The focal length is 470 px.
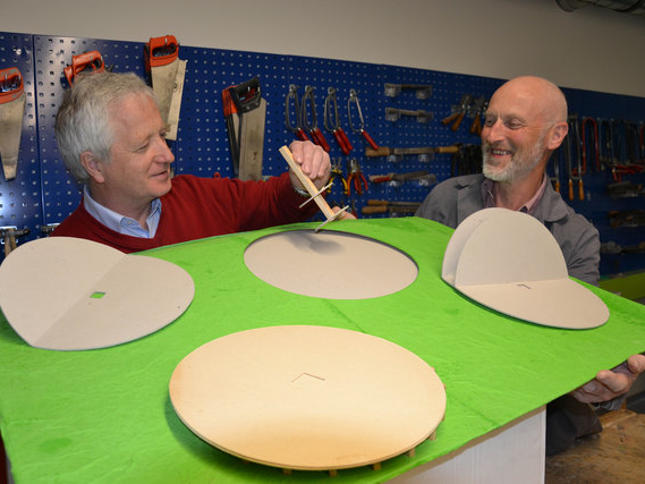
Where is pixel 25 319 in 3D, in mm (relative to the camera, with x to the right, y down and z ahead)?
(-514, 133, 807)

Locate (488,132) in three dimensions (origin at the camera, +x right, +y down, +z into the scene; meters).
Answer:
(0.75, -0.50, 2.17)

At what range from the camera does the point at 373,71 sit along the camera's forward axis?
3050 mm

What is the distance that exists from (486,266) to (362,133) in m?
2.02

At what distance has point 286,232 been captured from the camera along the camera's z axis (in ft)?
4.32

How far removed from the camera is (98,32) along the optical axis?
2260 millimetres

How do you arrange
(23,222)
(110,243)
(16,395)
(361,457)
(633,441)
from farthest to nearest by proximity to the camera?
(23,222), (633,441), (110,243), (16,395), (361,457)

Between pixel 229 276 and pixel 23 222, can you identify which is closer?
pixel 229 276

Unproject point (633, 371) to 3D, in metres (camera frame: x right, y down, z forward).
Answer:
(0.59, 0.25, 0.92)

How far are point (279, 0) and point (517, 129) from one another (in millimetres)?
1590

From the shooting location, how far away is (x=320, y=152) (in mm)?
1343

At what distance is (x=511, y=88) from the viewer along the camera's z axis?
211 centimetres

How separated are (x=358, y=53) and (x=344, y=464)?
2967 mm

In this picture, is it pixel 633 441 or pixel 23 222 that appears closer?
pixel 633 441

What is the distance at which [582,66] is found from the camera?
438 cm

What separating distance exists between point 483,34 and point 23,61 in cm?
315

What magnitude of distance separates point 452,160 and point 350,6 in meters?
1.25

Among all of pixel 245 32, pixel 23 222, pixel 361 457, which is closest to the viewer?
pixel 361 457

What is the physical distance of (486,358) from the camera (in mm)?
847

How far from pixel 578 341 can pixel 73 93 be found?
150 cm

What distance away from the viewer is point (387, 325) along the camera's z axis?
91 cm

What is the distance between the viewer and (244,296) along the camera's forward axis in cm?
97

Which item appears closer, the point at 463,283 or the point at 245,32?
the point at 463,283
